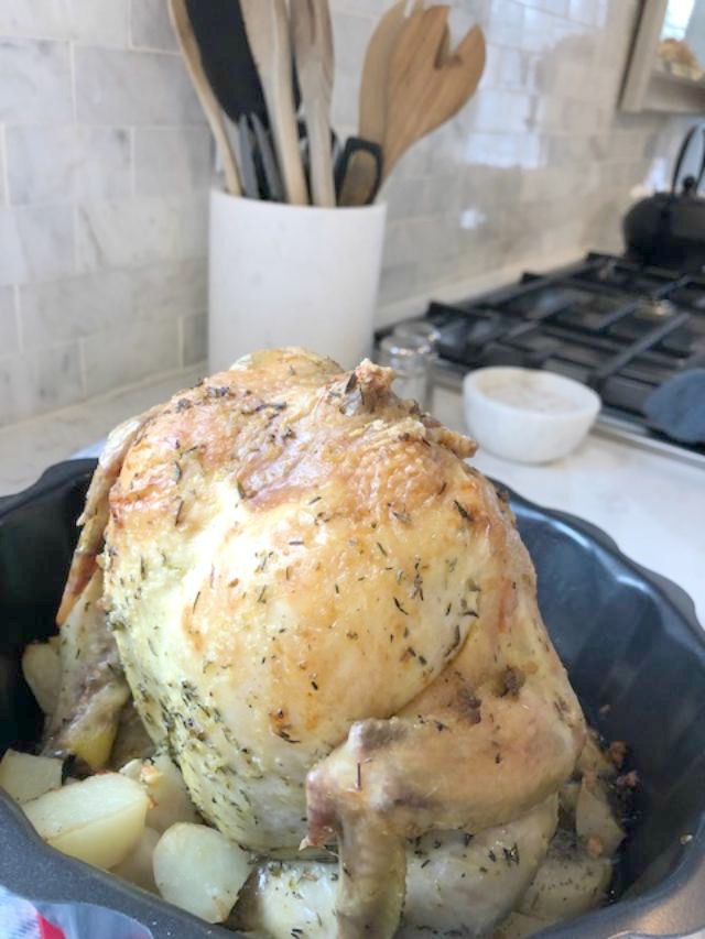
Input: Find the distance between the white ceramic utensil holder at (292, 279) and the camera. (in meters)
Output: It's roughly 0.888 metres from the lens.
Input: Would you say the wooden spatula at (426, 80) or the potato wedge at (93, 818) is farther from the camera?
Output: The wooden spatula, it's more distant.
Input: Could you estimate how far the small white bowl at (528, 413) is from the camera? (in meters)
Output: About 0.898 metres.
Input: Can you measure the white ceramic utensil holder at (292, 279) to the wooden spatula at (426, 80)? (in meters)
Output: My estimate is 0.167 metres.
Input: Can you tell me whether the glass jar at (408, 363) or the surface at (653, 601) is closer to the camera?
Output: The surface at (653, 601), by the look of it.
Input: camera distance: the surface at (414, 695) less than the surface at (9, 335)? Yes or no?
Output: yes
Input: How far does the camera sit from the chicken breast at (333, 622)? (in meters)
Output: Close to 0.559 metres.
Input: Let me know the depth of the surface at (411, 732). (in meters)
Output: 0.557 metres.
